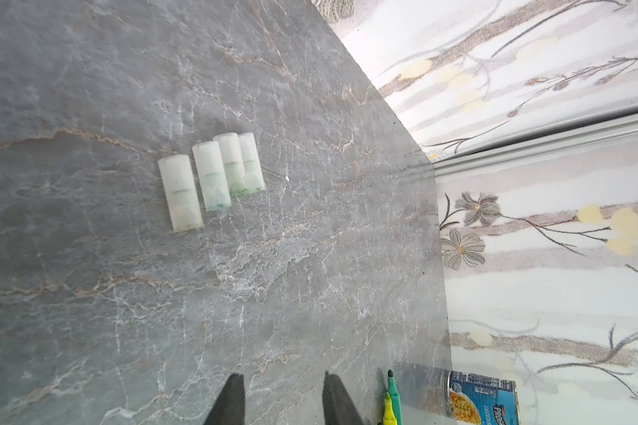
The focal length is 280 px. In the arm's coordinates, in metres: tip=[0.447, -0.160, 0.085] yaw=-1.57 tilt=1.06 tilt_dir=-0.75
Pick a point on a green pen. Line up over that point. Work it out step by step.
Green pen: at (391, 381)
Where the gripper would land: (169, 358)
Error right in the image ≈ 0.281 m
Error up in the image ≈ -0.065 m
Image right, in the arm's axes = (cos(yaw), sin(yaw)) = (cos(-1.57), sin(-1.57)) = (0.001, -1.000)
Image up, in the arm's axes = (-sin(yaw), cos(yaw)) = (1.000, 0.001)
Move = error right × image right + error up × image up = 0.281 × (0.001, -1.000) + (-0.065) × (1.000, 0.001) = (-0.065, -0.281) m
Goal = tip + move = (0.447, -0.160) + (-0.065, -0.281) = (0.382, -0.441) m
Distance to move = √((-0.065)² + (-0.281)²) = 0.288 m
Lined up before the move (within 0.02 m)? 0.288 ≥ 0.02, so no
